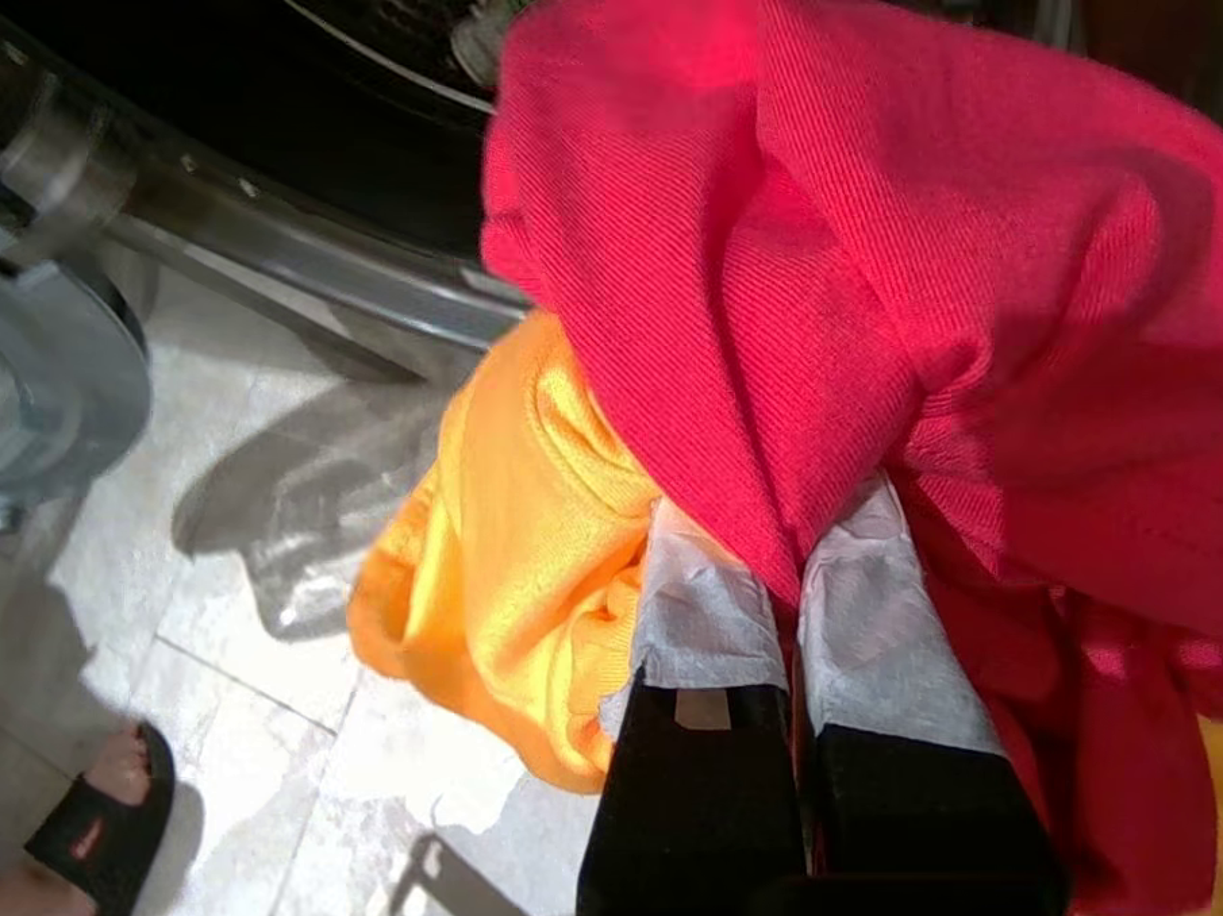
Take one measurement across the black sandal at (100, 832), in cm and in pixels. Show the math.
True span ≈ 11.9 cm
Endpoints: (52, 813), (154, 855)
Span in the image = √((154 − 52)² + (855 − 813)²) = 110 px
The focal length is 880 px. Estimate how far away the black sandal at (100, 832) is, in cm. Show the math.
Distance from the camera = focal length × true span ÷ span in the image = 880 × 11.9 ÷ 110 = 95.2 cm
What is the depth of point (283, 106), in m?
0.50
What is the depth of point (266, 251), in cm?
57.4
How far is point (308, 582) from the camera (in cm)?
100.4
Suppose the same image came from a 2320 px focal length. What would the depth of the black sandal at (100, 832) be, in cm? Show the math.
Distance from the camera = focal length × true span ÷ span in the image = 2320 × 11.9 ÷ 110 = 251.0 cm
